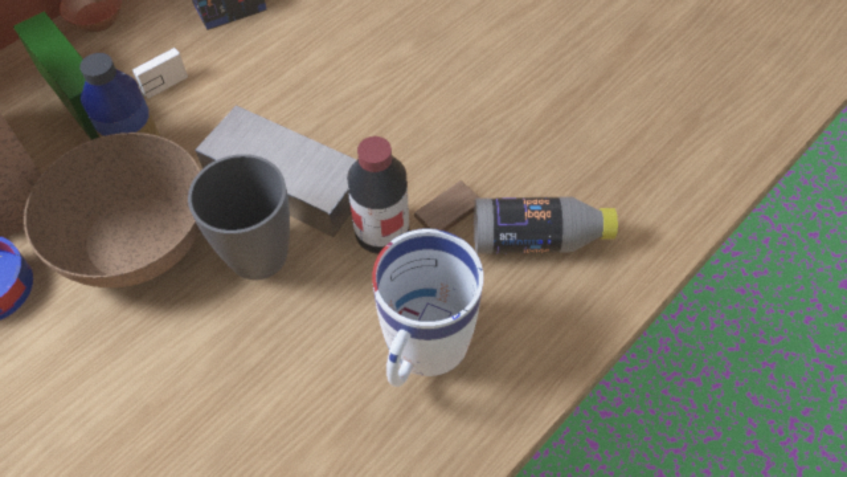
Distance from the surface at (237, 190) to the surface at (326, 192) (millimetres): 84
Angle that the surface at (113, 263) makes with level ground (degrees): 0
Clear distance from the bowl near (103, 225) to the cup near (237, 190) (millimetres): 4
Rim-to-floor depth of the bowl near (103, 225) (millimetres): 61
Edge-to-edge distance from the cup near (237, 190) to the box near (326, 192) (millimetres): 16
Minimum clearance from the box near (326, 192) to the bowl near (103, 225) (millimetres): 19
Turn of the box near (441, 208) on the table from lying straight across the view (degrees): 40
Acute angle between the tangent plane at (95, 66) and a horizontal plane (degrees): 1
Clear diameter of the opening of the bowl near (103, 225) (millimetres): 162
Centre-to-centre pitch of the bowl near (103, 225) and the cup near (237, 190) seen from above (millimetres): 127
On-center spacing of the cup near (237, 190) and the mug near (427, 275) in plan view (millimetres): 191
